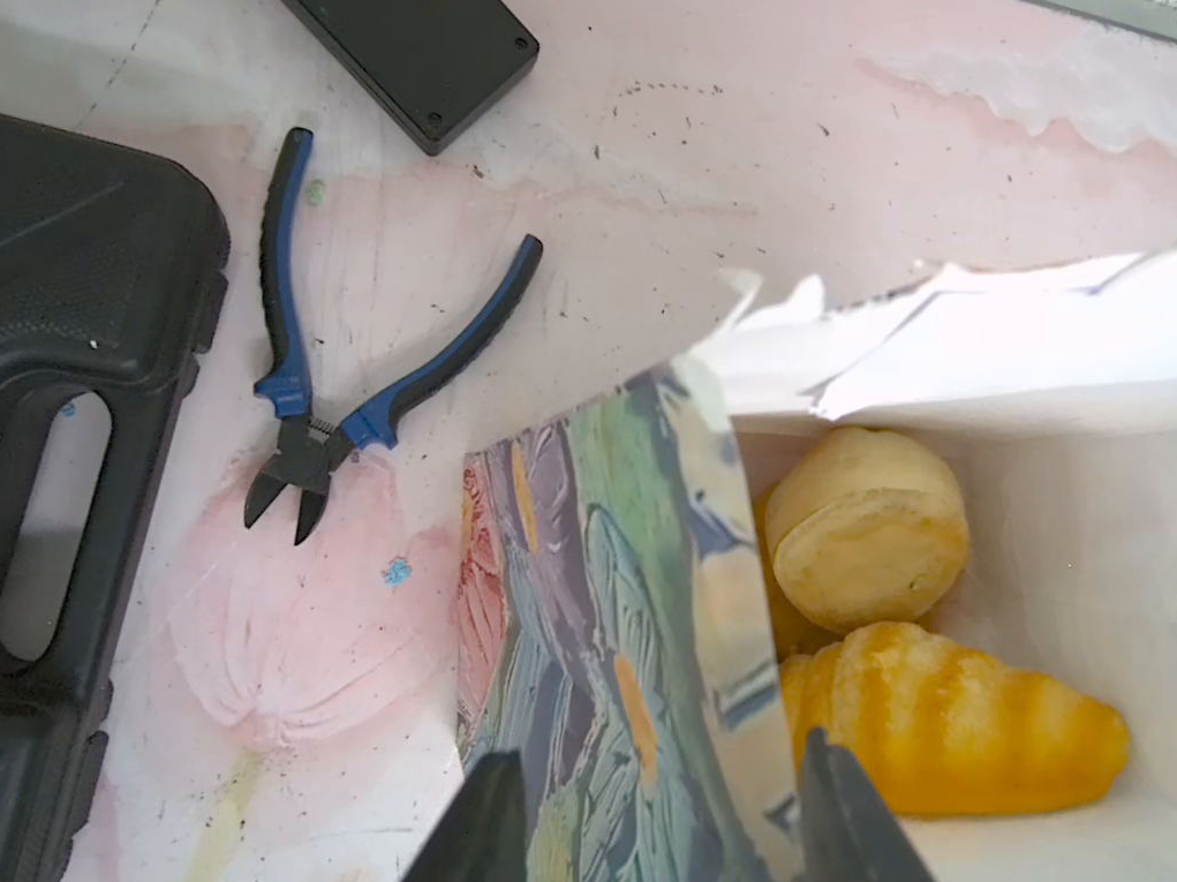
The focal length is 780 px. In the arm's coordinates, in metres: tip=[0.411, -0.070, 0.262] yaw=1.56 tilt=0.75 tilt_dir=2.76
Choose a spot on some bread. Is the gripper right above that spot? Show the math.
Bread: at (866, 533)
Going straight down, the gripper lands at: (665, 797)
Offset right in the picture ≈ 0.127 m
Offset up in the picture ≈ 0.032 m
Picture right, in the arm's axes = (cos(yaw), sin(yaw)) = (cos(1.56), sin(1.56)) = (0.011, 1.000)
Picture up, in the arm's axes = (-sin(yaw), cos(yaw)) = (-1.000, 0.011)
Move = offset right × picture right + offset up × picture up = 0.127 × (0.011, 1.000) + 0.032 × (-1.000, 0.011) = (-0.031, 0.127) m
Target = tip + move = (0.411, -0.070) + (-0.031, 0.127) = (0.380, 0.057) m
Length of the move = √((-0.031)² + 0.127²) = 0.131 m
Lined up (within 0.02 m)? 0.131 ≥ 0.02, so no
